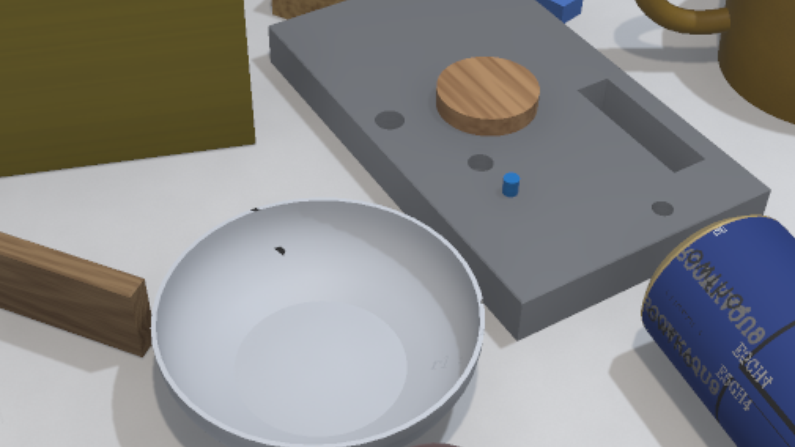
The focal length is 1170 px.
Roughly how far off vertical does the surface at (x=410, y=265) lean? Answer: 40 deg
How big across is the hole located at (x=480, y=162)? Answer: 0.9cm
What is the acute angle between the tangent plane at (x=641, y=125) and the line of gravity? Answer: 0 deg
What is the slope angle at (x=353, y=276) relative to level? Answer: 32 deg
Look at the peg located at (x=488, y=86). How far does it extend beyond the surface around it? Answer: 0.8cm
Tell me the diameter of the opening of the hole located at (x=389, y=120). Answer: 1.1cm
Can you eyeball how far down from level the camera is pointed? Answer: 44 deg
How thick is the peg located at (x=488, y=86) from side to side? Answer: 3.9cm
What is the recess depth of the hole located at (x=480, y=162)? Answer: 0.7cm
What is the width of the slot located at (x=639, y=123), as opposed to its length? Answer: 1.5cm
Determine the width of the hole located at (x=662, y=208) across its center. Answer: 0.8cm
